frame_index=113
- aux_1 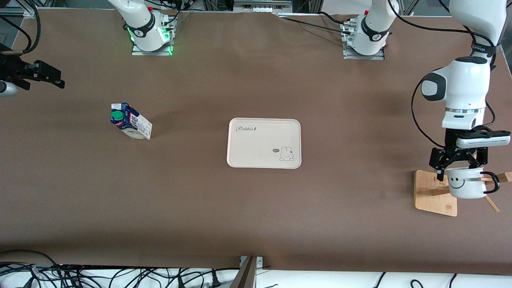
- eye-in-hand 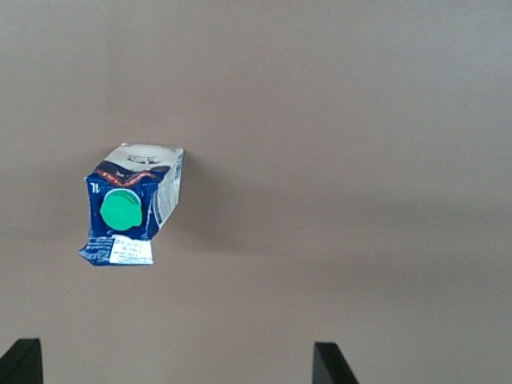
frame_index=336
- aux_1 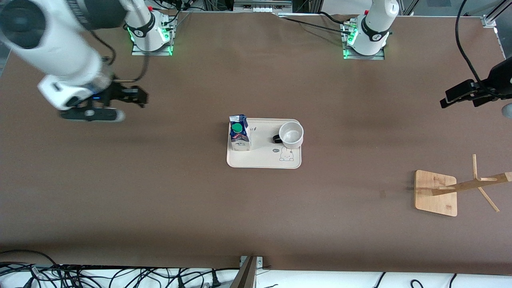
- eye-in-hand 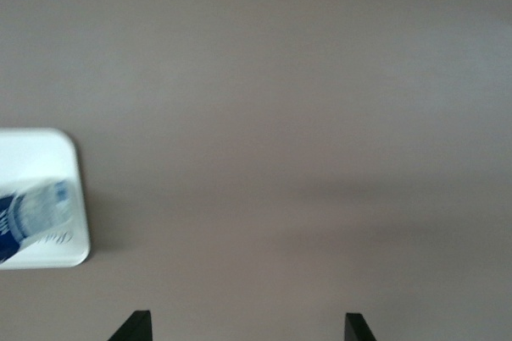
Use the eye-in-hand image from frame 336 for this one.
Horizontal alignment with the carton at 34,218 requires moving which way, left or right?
Left
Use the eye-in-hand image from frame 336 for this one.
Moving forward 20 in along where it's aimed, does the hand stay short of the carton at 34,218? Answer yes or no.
No
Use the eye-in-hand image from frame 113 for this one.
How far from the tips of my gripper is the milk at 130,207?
Approximately 8.5 in
